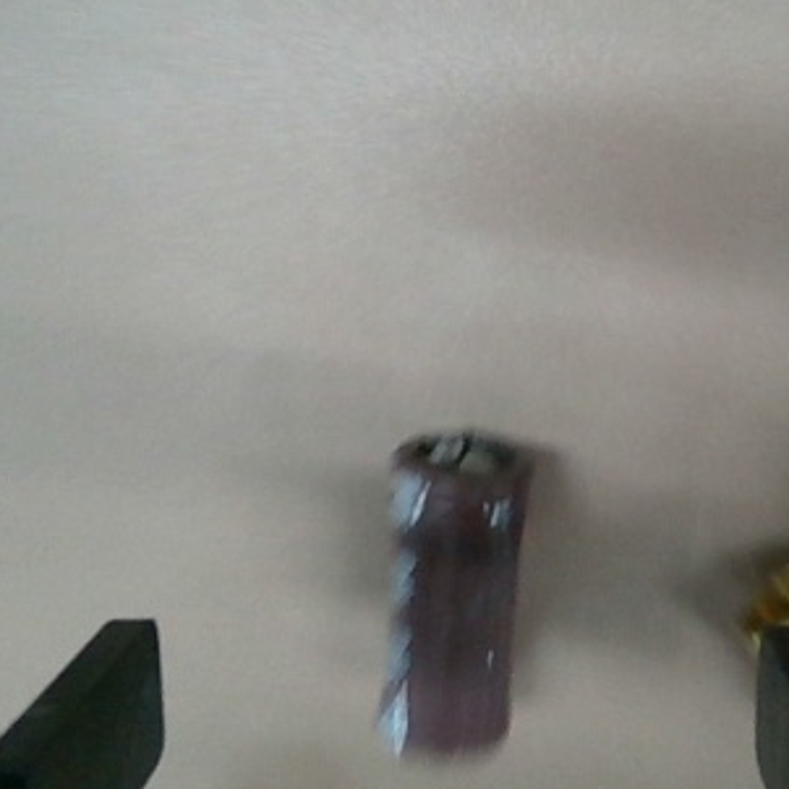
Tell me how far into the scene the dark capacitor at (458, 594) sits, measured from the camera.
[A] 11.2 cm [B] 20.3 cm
B
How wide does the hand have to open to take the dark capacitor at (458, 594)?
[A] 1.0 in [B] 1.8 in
A
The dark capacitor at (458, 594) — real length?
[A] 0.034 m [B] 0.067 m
B
